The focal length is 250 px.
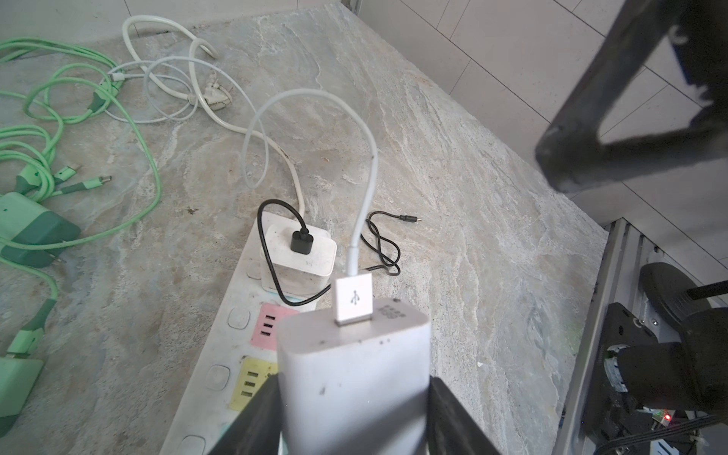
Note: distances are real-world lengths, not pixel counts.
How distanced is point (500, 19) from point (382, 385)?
612 mm

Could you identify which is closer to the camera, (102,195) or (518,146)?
(102,195)

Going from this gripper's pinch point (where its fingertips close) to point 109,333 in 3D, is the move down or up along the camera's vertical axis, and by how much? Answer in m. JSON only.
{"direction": "down", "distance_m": 0.020}

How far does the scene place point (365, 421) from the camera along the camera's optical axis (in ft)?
0.250

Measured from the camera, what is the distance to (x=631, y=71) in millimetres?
75

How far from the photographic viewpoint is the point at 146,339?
0.683 ft

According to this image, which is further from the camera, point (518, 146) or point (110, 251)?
point (518, 146)

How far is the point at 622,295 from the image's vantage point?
1.260ft

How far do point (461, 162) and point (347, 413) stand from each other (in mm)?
432

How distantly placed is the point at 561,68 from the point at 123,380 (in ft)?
2.276

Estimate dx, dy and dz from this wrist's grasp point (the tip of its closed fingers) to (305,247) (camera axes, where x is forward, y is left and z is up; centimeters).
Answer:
(8.7, 3.5, 4.4)

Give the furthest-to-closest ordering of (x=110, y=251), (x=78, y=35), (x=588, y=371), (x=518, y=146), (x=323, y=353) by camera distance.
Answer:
(x=518, y=146), (x=78, y=35), (x=588, y=371), (x=110, y=251), (x=323, y=353)

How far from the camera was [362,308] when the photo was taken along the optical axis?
0.272ft

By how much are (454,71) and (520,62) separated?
0.121m

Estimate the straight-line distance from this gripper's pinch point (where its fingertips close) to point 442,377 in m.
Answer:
0.206

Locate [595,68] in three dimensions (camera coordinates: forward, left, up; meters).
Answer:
(0.074, -0.071, 0.046)

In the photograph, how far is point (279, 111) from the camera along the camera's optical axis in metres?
0.364

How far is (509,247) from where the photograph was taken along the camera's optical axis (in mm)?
370

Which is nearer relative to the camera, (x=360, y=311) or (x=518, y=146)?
(x=360, y=311)

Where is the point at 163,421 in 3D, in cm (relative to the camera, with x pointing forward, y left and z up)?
(18.9, 14.1, -12.8)

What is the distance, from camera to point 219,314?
20.6 centimetres

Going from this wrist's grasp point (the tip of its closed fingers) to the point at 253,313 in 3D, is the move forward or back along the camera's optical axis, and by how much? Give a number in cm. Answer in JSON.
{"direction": "forward", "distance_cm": 11.7}

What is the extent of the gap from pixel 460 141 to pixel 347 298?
459 mm

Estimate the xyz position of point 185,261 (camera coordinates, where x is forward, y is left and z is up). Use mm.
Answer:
(242, 160, -20)

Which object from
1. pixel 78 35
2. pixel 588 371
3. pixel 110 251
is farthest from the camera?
pixel 78 35

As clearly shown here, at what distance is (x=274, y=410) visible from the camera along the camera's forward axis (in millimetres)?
80
